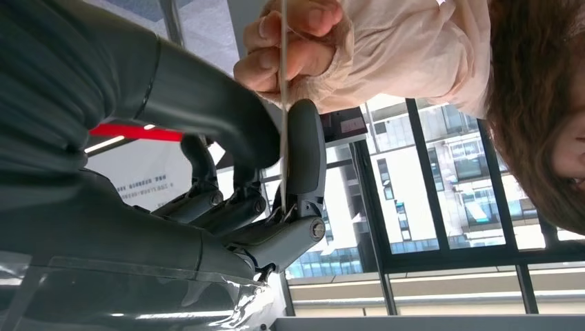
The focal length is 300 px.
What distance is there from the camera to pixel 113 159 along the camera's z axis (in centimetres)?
329.8

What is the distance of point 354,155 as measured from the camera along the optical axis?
11.101 ft

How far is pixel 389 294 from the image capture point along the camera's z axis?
329.4cm

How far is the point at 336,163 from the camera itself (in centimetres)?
352.6

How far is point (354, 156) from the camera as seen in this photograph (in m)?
3.387

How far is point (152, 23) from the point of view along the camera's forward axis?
185.3 centimetres

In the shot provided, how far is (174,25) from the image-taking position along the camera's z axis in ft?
4.529

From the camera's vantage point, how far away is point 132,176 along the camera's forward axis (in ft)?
10.795

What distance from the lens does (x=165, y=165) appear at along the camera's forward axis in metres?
3.199
